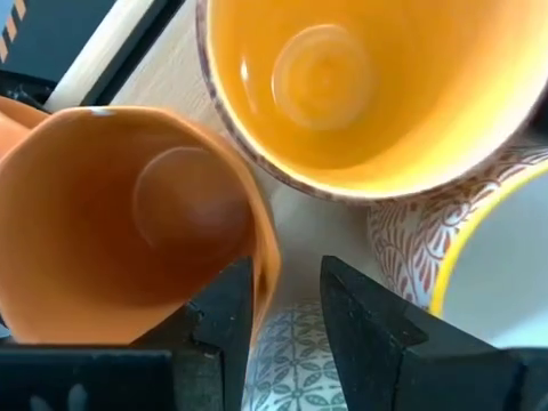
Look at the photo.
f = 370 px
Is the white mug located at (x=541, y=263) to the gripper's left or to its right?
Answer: Right.
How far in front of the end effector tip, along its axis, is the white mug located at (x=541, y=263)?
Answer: About 3.9cm.
